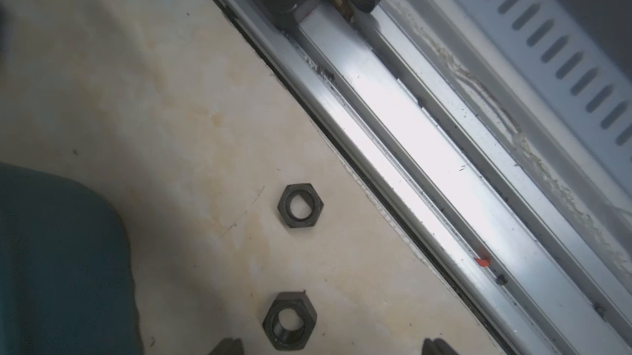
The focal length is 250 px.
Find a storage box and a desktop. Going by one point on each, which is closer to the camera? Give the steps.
Storage box: pixel (36, 256), depth: about 8.4 cm
Desktop: pixel (190, 83), depth: about 14.0 cm
Depths: 8.4 < 14.0
Closer: storage box
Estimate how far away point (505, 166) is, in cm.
13.5
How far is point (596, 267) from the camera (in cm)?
13.1
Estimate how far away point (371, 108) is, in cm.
13.8
